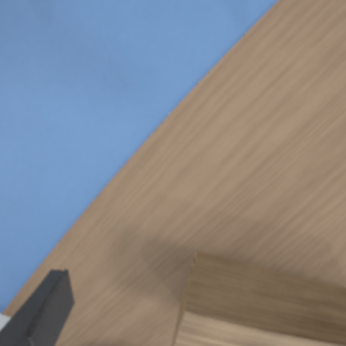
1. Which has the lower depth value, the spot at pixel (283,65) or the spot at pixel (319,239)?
the spot at pixel (283,65)
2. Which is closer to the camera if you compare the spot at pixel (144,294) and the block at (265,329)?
the block at (265,329)
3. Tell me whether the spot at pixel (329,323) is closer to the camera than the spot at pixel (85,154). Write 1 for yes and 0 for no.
1
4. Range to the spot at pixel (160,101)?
22.7 cm
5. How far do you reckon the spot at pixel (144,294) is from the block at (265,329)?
10.4 cm
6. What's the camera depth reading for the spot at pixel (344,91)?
20.5 cm
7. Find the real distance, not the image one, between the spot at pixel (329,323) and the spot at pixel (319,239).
5.4 cm
